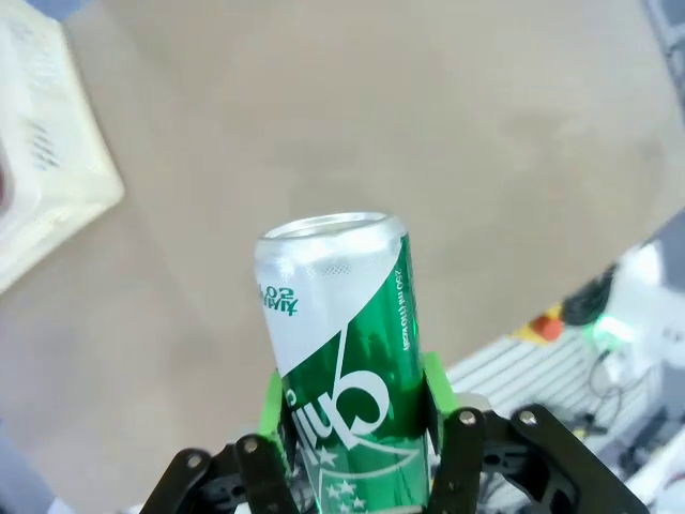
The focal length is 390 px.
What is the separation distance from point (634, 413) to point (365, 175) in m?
0.876

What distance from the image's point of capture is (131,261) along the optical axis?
38.0 cm

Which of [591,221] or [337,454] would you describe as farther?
[591,221]

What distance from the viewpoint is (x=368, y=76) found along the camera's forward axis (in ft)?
1.250

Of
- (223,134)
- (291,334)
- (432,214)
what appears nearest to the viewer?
(291,334)

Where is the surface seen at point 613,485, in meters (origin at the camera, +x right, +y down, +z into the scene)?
(0.064, 0.050, 0.068)

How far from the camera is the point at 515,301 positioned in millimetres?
466

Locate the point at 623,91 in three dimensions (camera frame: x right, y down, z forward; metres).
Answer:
(0.419, -0.284, 0.437)

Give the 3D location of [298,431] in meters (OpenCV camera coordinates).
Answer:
(-0.017, 0.052, 0.123)

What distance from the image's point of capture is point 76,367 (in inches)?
15.37

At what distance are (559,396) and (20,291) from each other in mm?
904

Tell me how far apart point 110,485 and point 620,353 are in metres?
0.902

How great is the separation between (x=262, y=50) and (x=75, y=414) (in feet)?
1.657

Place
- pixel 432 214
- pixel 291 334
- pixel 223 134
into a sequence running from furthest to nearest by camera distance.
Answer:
1. pixel 432 214
2. pixel 223 134
3. pixel 291 334

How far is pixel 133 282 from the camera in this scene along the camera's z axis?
1.264 feet

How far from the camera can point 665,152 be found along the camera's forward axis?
0.472 metres

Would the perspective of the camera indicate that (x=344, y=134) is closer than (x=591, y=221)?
Yes

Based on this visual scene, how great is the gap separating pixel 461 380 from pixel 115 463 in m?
0.554

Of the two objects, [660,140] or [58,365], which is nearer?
[58,365]

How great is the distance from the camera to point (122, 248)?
1.233 ft

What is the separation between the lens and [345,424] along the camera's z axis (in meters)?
0.112

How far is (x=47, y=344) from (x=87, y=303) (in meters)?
0.092

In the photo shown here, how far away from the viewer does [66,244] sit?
1.188 feet
